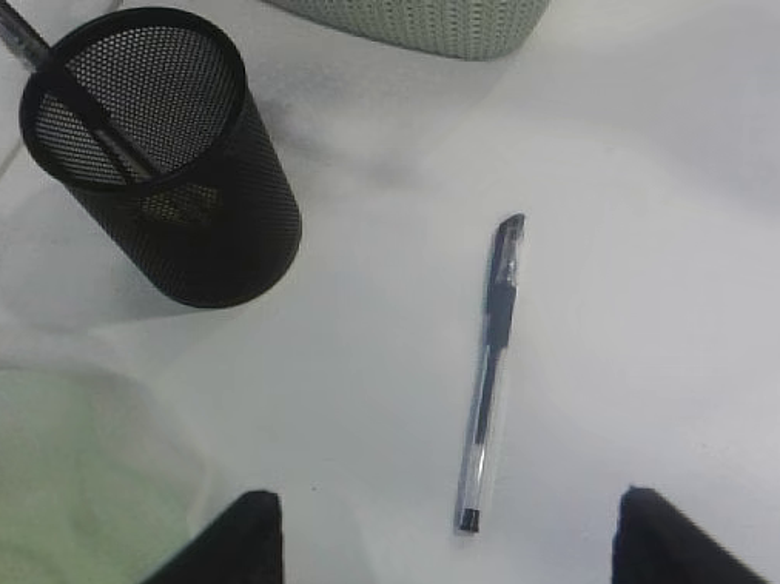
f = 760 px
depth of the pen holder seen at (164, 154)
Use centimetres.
35.0 centimetres.
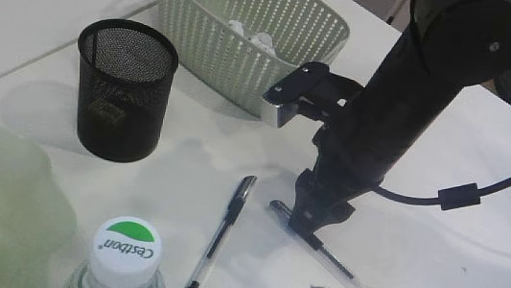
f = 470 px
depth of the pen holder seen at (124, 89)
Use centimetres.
39.4 centimetres.
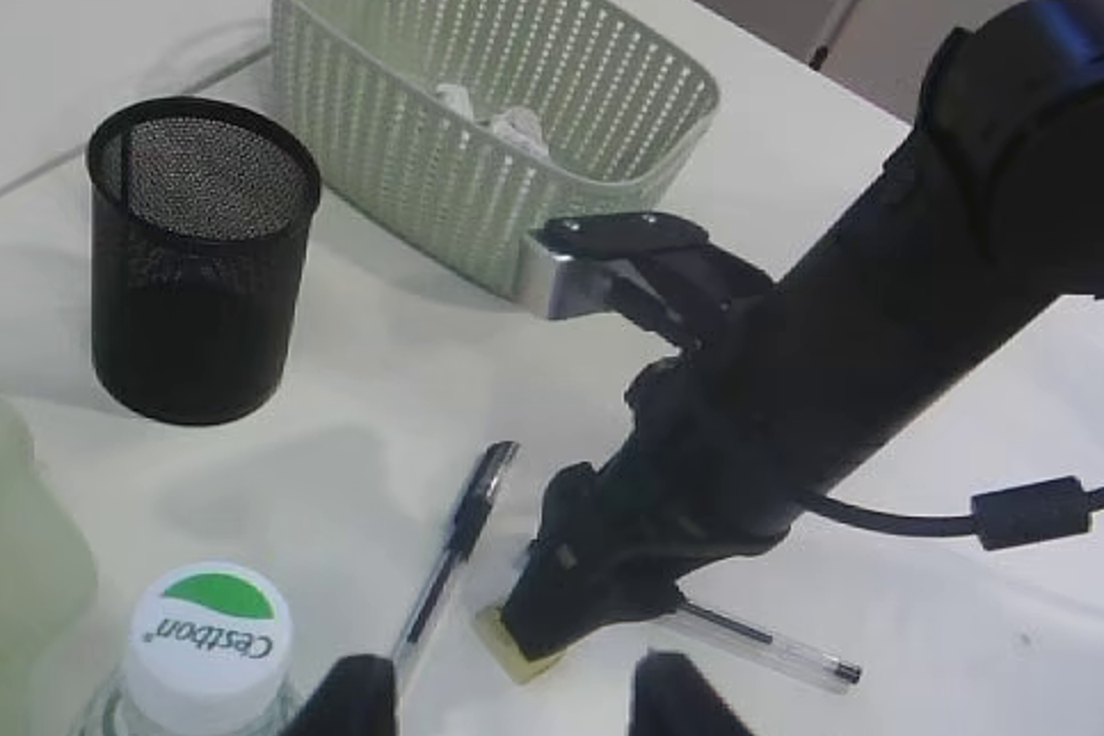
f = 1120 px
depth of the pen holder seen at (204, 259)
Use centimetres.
40.1 centimetres.
